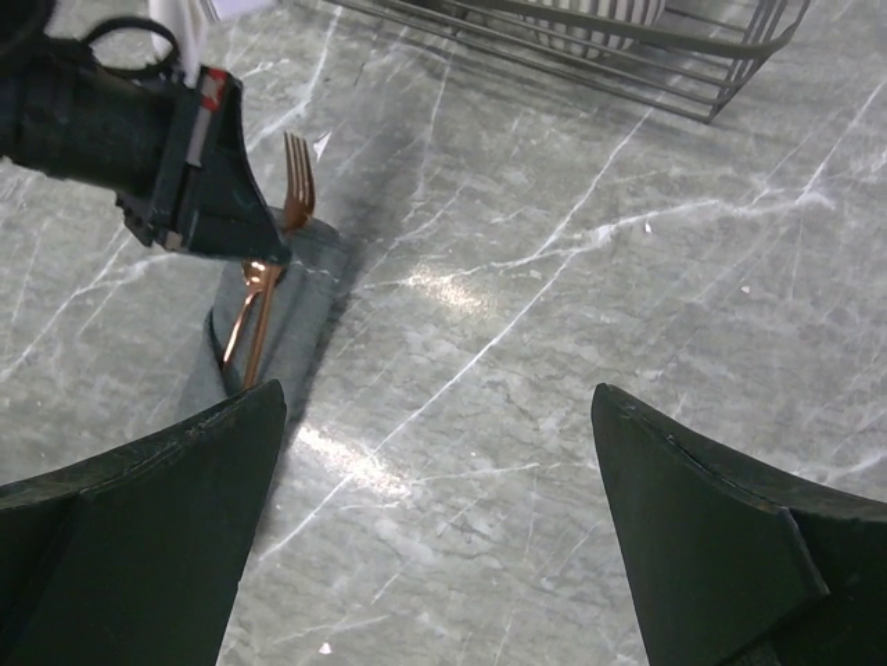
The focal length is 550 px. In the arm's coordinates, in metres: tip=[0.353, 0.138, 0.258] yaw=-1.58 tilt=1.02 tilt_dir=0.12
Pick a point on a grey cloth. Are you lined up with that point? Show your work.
Grey cloth: pixel (312, 283)
Where the gripper would land if it went straight down: (521, 400)
Error right in the picture ≈ -0.149 m
Error up in the picture ≈ 0.084 m
Picture right, in the arm's axes = (cos(yaw), sin(yaw)) = (cos(-1.58), sin(-1.58)) = (-0.009, -1.000)
Picture up, in the arm's axes = (-sin(yaw), cos(yaw)) = (1.000, -0.009)
Move = error right * picture right + error up * picture up = -0.149 * (-0.009, -1.000) + 0.084 * (1.000, -0.009) = (0.085, 0.148) m
Goal = tip + move = (0.353, 0.138) + (0.085, 0.148) = (0.438, 0.286) m
Length of the move = sqrt(0.085^2 + 0.148^2) = 0.171 m
Lined up (within 0.02 m)? 0.171 >= 0.02, so no
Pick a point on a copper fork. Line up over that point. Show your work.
Copper fork: pixel (259, 276)
Where the gripper would land if it went straight down: (521, 400)
Error right in the picture ≈ -0.190 m
Error up in the picture ≈ 0.090 m
Picture right, in the arm's axes = (cos(yaw), sin(yaw)) = (cos(-1.58), sin(-1.58)) = (-0.009, -1.000)
Picture up, in the arm's axes = (-sin(yaw), cos(yaw)) = (1.000, -0.009)
Move = error right * picture right + error up * picture up = -0.190 * (-0.009, -1.000) + 0.090 * (1.000, -0.009) = (0.092, 0.189) m
Goal = tip + move = (0.353, 0.138) + (0.092, 0.189) = (0.445, 0.327) m
Length of the move = sqrt(0.092^2 + 0.189^2) = 0.210 m
Lined up already (within 0.02 m)? 0.210 >= 0.02, so no
